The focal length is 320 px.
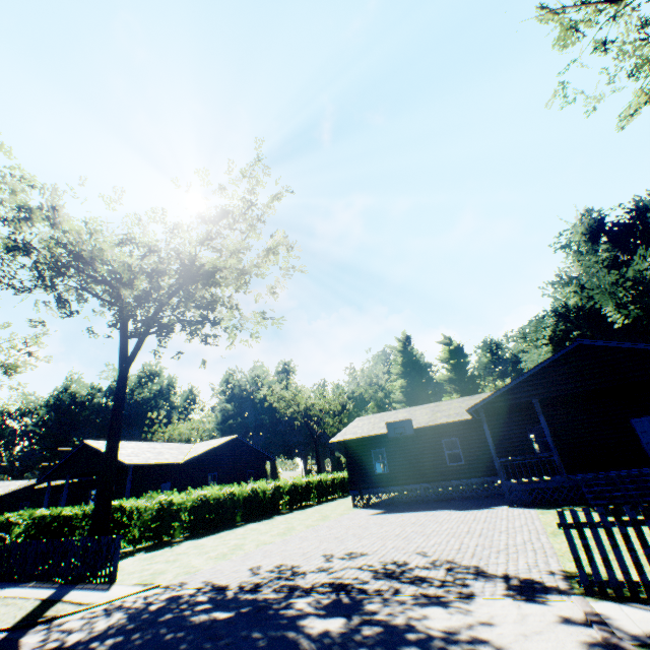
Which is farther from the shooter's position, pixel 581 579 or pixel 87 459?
pixel 87 459

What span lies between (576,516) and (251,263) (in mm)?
20904

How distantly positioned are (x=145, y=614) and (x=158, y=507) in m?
12.9

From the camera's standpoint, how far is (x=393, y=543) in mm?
10727

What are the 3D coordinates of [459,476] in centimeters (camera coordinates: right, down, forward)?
(846, 955, 2044)

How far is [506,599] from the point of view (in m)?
5.63

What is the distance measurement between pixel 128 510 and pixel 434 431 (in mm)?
18257

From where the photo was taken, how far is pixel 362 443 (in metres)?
24.0

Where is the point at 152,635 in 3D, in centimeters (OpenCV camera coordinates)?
(-309, 557, 583)

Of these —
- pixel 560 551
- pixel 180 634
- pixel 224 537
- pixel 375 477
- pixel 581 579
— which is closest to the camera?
pixel 581 579

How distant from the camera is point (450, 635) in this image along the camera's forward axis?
458 centimetres

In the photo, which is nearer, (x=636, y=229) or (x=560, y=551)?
(x=560, y=551)

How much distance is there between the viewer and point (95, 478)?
31266mm

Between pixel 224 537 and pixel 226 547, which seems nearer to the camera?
pixel 226 547

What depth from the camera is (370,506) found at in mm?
21812

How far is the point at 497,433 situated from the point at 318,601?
57.6ft

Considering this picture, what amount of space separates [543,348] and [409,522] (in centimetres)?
2514

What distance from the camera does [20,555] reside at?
1237 centimetres

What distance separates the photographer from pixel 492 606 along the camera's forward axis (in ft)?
17.7

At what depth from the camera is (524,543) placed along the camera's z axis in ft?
29.1

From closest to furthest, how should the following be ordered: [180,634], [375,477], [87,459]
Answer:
[180,634] → [375,477] → [87,459]

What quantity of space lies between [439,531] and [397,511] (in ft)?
23.6

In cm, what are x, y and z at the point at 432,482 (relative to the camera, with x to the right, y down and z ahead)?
(690, 1017, 2094)
